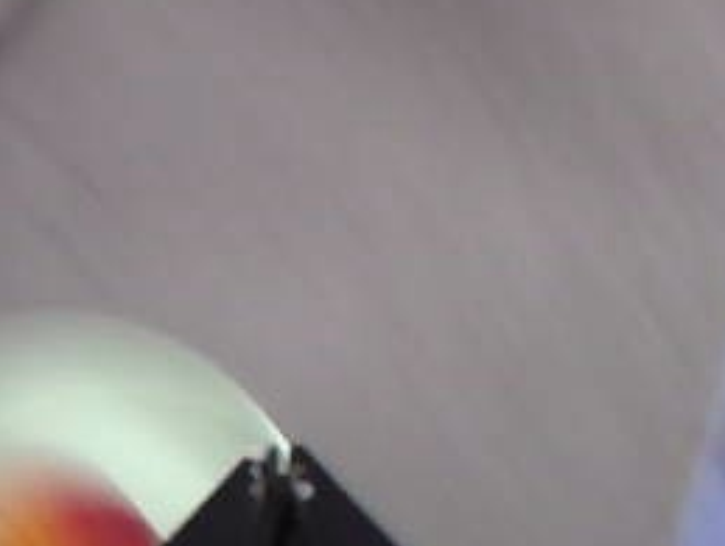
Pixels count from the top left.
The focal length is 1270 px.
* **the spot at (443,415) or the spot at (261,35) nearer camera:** The spot at (443,415).
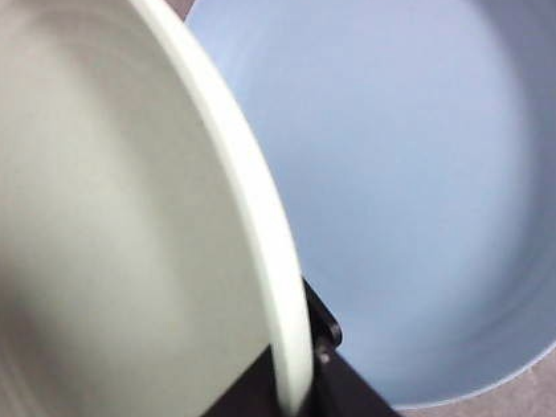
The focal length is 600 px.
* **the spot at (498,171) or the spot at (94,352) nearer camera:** The spot at (94,352).
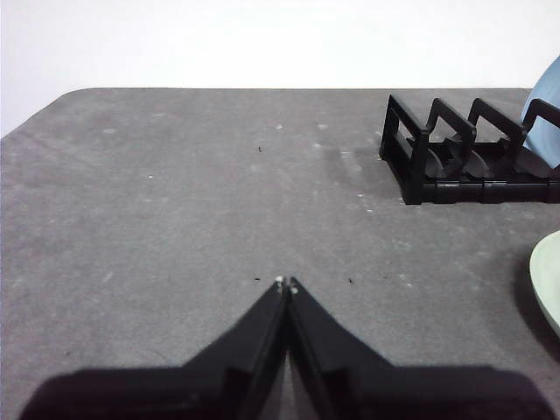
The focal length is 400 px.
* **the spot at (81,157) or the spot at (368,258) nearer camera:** The spot at (368,258).
